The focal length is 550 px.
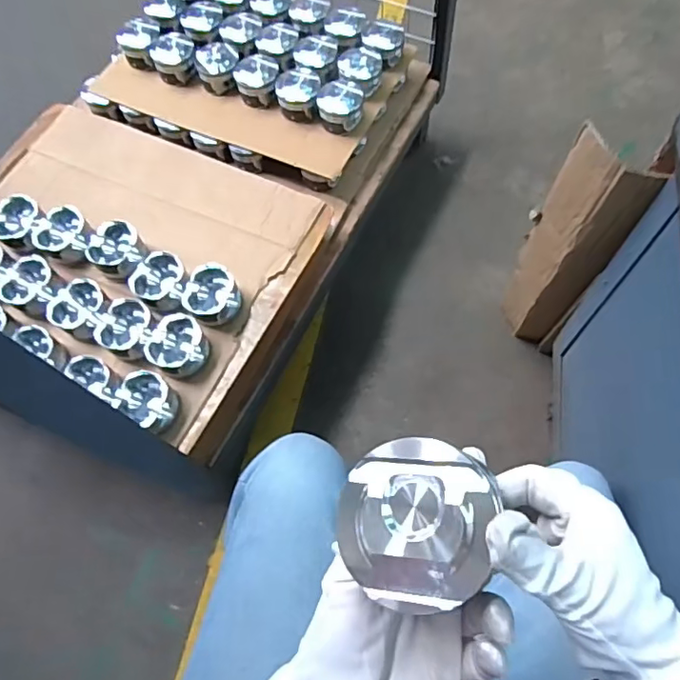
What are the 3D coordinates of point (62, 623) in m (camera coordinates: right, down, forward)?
(-0.487, 0.499, 0.993)

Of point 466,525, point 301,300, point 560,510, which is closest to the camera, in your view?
point 466,525

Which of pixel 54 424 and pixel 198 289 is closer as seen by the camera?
pixel 54 424

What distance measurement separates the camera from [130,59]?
1169mm

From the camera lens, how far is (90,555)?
3.417 ft

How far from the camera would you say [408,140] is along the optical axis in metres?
1.147

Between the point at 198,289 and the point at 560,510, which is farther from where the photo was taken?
the point at 198,289

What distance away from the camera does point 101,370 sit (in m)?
0.877

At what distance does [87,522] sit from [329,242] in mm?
681

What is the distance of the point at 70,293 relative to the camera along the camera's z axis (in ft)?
3.018

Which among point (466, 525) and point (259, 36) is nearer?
point (466, 525)

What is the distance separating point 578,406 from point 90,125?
3.411 feet

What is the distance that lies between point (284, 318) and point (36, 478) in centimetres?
54.3

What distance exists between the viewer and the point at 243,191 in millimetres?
1015

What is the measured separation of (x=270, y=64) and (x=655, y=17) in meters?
1.187

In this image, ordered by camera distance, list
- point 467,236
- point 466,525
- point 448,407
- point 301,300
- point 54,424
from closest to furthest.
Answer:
point 466,525 < point 54,424 < point 301,300 < point 448,407 < point 467,236

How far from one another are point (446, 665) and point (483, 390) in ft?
2.741

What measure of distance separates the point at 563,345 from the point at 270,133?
67.9 centimetres

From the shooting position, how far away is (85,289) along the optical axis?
0.922 meters

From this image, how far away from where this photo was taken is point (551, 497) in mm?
298

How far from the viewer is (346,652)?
0.964 feet

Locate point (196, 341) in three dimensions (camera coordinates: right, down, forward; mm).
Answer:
(-217, 3, 857)

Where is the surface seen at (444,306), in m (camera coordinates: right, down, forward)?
(0.225, -0.072, 1.180)
